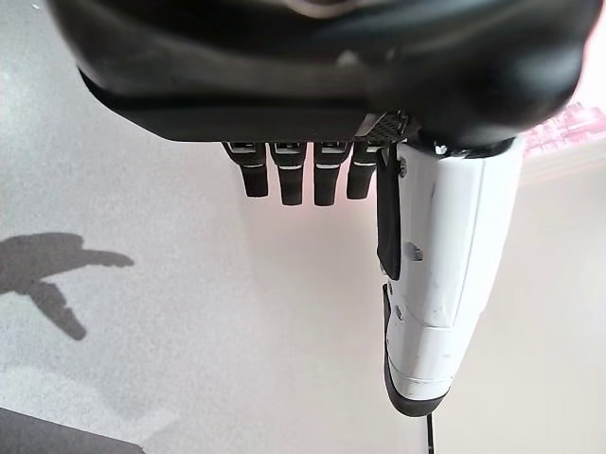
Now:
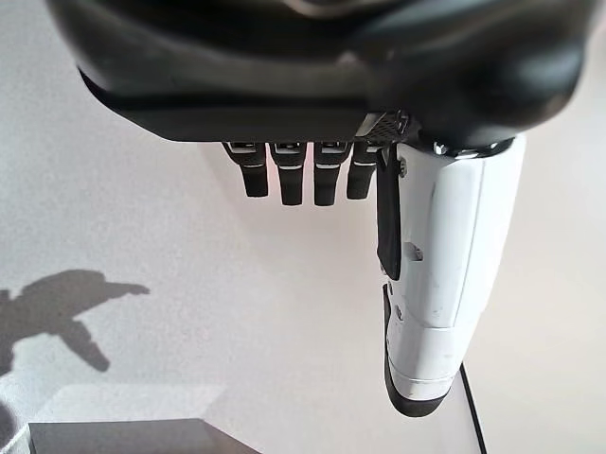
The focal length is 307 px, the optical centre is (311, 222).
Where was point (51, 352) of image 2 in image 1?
[7, 320]
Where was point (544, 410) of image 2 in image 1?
out of view
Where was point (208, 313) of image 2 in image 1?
[185, 327]
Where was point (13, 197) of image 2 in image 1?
[34, 150]
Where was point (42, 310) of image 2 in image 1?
[16, 272]
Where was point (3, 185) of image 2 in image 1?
[28, 136]
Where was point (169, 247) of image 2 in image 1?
[169, 246]
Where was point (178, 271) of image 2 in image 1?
[169, 273]
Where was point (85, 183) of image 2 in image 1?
[109, 158]
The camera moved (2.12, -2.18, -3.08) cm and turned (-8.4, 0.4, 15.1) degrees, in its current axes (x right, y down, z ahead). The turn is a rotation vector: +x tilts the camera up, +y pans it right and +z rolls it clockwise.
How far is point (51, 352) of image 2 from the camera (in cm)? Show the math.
Match in image 1: (7, 320)
Lens distortion: small
With the camera's turn undone = (7, 320) rotated by (8.4, -0.4, -15.1) degrees = (47, 345)
Disparity in y = 345 - 352 = -7 px, too small to triangulate
Estimated depth ≈ 46.6 cm
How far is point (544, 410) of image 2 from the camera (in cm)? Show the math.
Match in image 1: out of view, so can't triangulate
Estimated depth ≈ 132.8 cm
